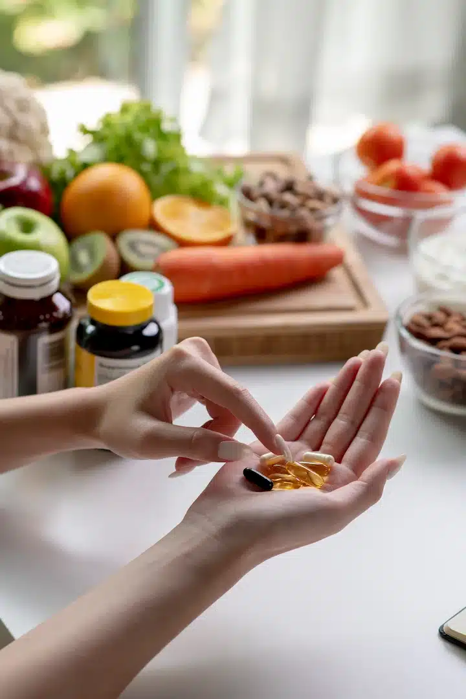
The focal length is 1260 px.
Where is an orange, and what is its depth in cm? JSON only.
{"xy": [105, 200], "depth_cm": 109.1}
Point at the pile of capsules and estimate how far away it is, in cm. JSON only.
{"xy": [290, 470], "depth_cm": 82.8}
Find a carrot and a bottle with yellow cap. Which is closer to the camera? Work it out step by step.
Carrot: at (244, 268), depth ~ 107.4 cm
Bottle with yellow cap: at (115, 332), depth ~ 89.7 cm
Depths: 89.7 < 107.4
Answer: bottle with yellow cap
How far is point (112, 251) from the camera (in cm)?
106.4
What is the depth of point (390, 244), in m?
1.222
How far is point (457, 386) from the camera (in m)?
0.958
